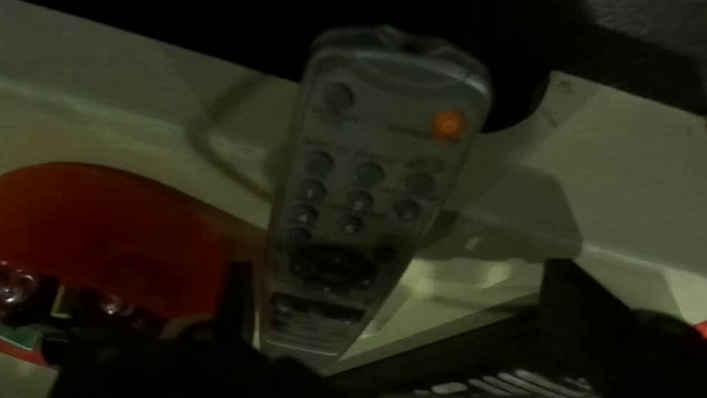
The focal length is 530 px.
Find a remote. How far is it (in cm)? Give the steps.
Location: (387, 169)
Endpoints: (283, 176), (433, 219)
Span in the image = √((433 − 283)² + (219 − 176)²) = 156 px
Real span ≈ 4.3 cm
Distance from the camera = focal length × real span / span in the image = 530 × 4.3 / 156 = 14.6 cm
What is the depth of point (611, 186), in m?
0.201
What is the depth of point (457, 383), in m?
0.239
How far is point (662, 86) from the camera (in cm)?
23.6
